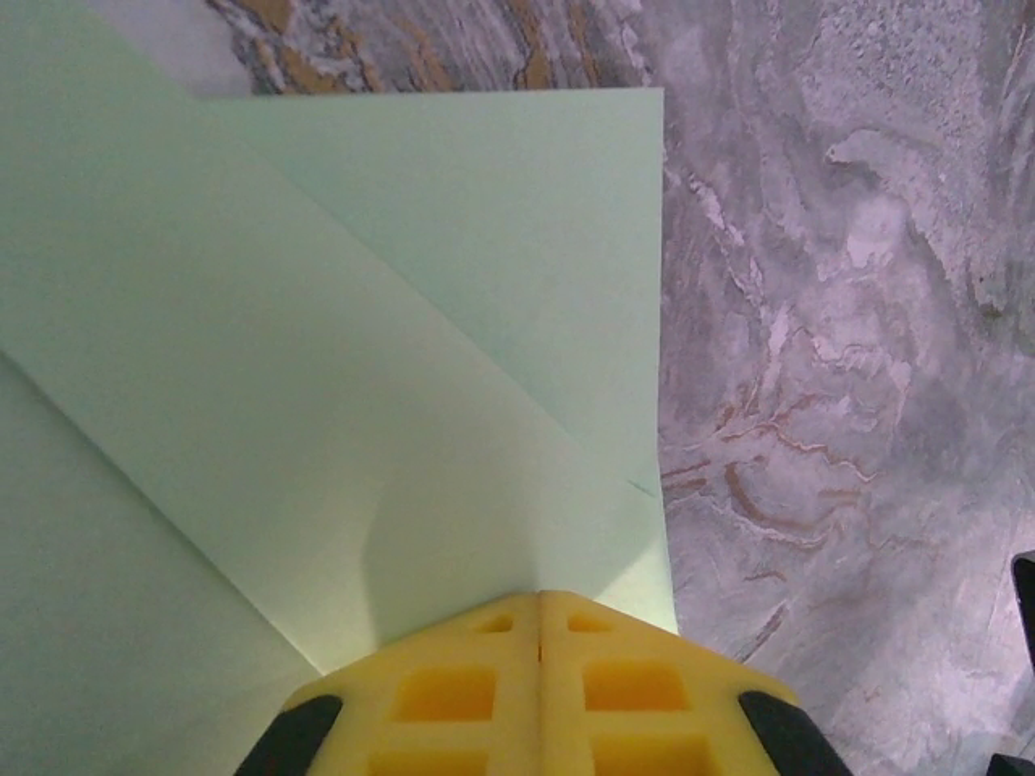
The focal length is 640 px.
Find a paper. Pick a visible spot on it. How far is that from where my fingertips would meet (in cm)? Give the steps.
Where the fingertips would meet: at (534, 627), depth ~ 9.3 cm
Paper: at (346, 456), depth ~ 7.0 cm
Forward = object depth - fingertip depth = 7.0 - 9.3 = -2.3 cm
Right of the fingertips ~ -2.1 cm
Down from the fingertips ~ -2.7 cm
Distance = sqrt(forward**2 + right**2 + down**2) = sqrt((-2.3)**2 + (-2.1)**2 + (-2.7)**2) = 4.1 cm
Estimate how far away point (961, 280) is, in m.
0.167
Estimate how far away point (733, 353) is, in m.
0.111
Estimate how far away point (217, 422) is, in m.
0.061
